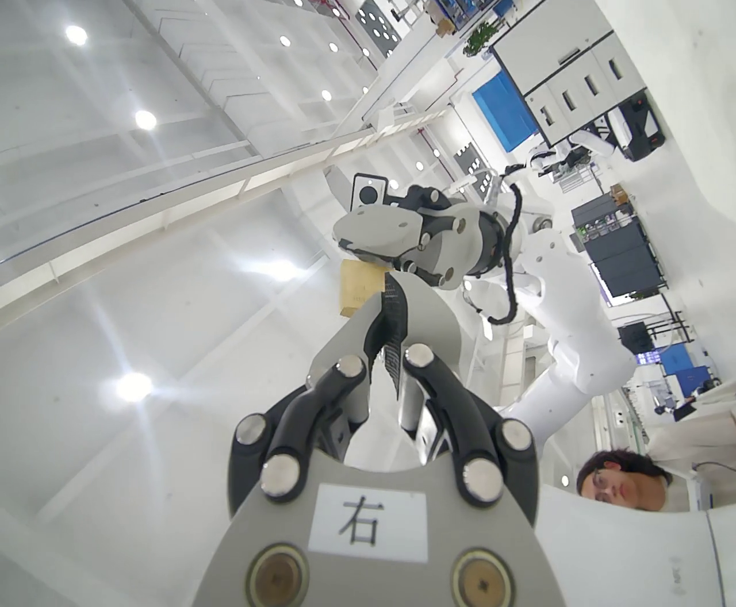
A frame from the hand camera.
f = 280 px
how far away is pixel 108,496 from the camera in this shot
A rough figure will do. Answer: 2.8 m
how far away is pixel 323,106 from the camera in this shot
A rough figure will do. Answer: 5.3 m
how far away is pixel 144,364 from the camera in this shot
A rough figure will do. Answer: 3.5 m
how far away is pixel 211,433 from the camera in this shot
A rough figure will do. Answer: 3.8 m
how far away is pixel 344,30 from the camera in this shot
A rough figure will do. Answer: 6.0 m
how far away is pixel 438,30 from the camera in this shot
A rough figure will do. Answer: 4.1 m
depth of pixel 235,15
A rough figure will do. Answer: 4.5 m
